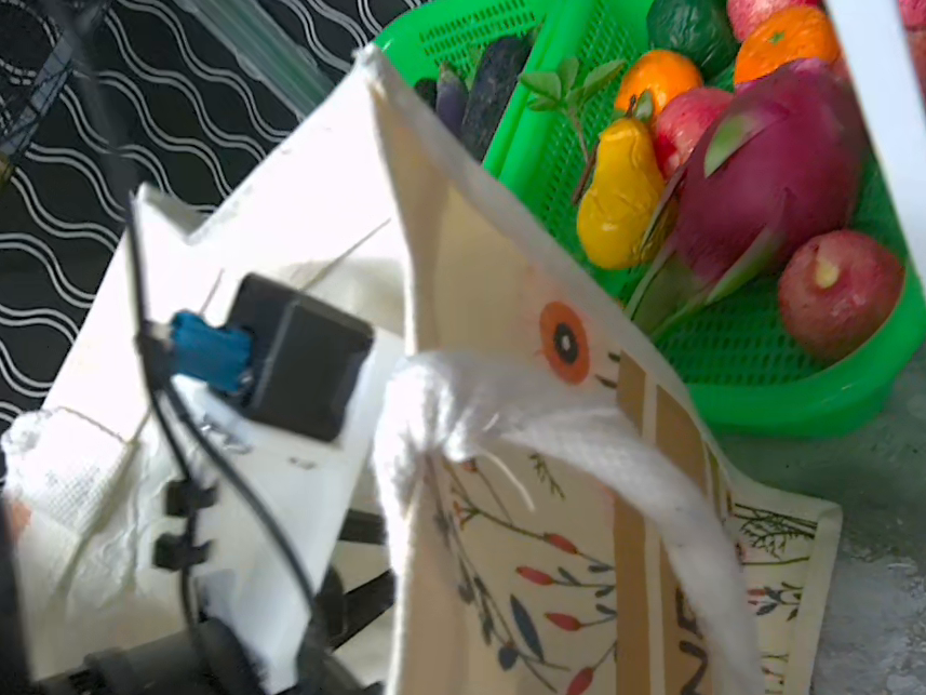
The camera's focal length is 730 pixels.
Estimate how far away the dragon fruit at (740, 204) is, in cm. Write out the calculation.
True size ≈ 7.3 cm
Edges: (701, 141), (779, 266)
Size in the image = √((779 - 701)² + (266 - 141)²) = 147 px
Depth = focal length × true size / size in the image = 730 × 7.3 / 147 = 36.3 cm
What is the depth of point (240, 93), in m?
0.732
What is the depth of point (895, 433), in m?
0.359
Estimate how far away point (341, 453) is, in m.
0.184
